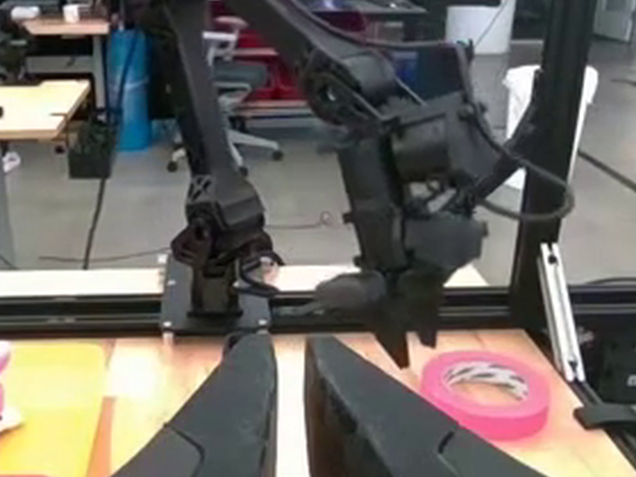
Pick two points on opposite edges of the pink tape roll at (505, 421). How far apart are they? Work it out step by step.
True size: about 12.6 cm
Edge pixels: (427, 362), (546, 422)
Size in pixels = sqrt((546 - 427)^2 + (422 - 362)^2) = 133 px
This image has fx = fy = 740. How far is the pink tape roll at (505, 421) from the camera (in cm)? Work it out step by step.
Distance = focal length * true size / size in pixels = 740 * 12.6 / 133 = 70.1 cm
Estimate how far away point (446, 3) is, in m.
3.525
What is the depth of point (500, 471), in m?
0.065
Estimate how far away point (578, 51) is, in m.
0.727
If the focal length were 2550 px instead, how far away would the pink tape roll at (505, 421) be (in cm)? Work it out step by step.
Distance = focal length * true size / size in pixels = 2550 * 12.6 / 133 = 241.6 cm
